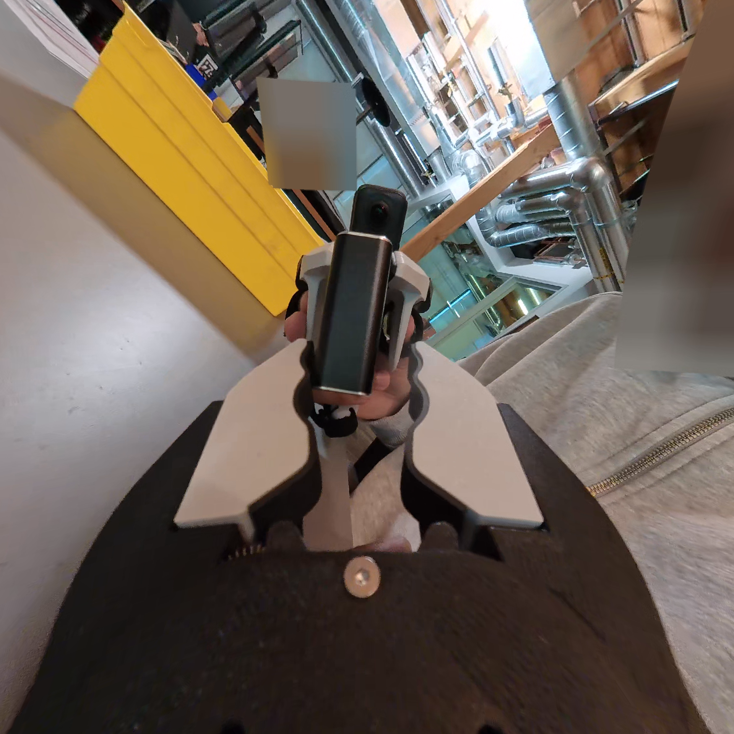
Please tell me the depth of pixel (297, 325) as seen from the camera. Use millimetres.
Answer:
211 millimetres.
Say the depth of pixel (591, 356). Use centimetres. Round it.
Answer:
27 centimetres.
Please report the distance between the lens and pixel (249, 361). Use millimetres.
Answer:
263 millimetres.
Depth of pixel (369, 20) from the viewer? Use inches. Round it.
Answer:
151 inches.
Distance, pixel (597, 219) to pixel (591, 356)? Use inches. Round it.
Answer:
108 inches.
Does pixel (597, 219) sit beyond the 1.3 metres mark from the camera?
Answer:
Yes.
